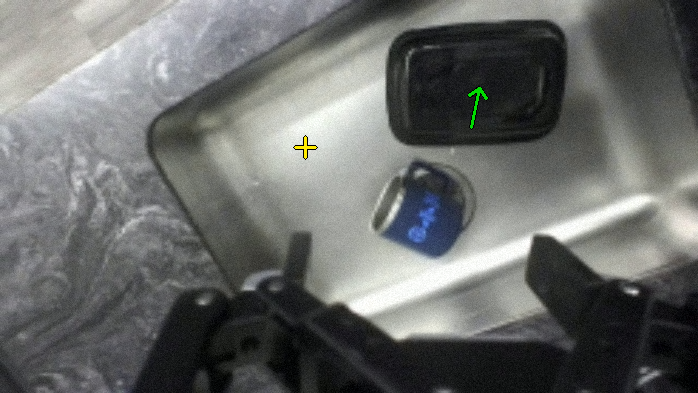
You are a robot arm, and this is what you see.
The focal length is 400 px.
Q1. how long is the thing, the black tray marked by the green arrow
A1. I'd put the black tray marked by the green arrow at 21.4 cm.

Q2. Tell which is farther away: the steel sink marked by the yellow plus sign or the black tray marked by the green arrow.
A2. That would be the steel sink.

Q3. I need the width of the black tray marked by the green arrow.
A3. I'd say 14.8 cm.

